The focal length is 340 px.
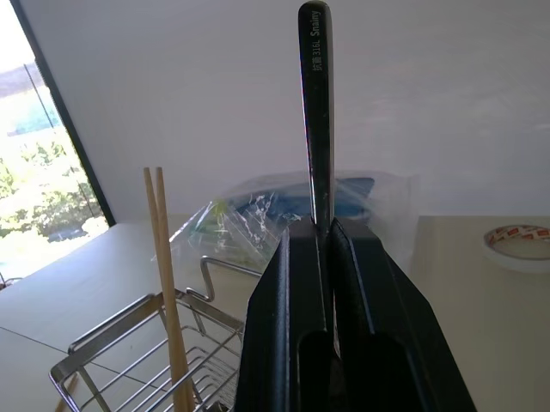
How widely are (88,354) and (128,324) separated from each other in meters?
0.03

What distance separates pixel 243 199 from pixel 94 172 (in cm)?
82.0

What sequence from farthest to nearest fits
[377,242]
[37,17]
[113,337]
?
[37,17], [113,337], [377,242]

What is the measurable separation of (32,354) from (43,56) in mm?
896

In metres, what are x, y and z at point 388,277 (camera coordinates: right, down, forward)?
(0.023, 0.014, 0.066)

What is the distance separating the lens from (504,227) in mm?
459

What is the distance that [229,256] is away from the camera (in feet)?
1.57

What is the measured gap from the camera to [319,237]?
0.278ft

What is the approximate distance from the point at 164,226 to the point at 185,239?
0.877 feet

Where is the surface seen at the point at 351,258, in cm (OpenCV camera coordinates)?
(1.7, 1.1, 7.2)

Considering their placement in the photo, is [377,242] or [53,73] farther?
[53,73]

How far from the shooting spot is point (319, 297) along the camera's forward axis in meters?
0.06

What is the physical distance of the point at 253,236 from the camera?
469 millimetres

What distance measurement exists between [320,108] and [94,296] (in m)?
0.62

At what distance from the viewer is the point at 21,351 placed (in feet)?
1.62

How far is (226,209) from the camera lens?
535mm

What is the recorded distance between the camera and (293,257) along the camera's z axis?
0.238 ft

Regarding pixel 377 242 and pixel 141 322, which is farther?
pixel 141 322

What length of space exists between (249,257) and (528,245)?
0.36m

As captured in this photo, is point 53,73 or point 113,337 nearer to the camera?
point 113,337

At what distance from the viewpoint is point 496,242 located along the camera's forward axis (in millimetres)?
446

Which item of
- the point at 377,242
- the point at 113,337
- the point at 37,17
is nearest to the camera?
the point at 377,242

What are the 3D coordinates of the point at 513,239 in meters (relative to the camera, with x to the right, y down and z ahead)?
(0.319, 0.044, 0.441)
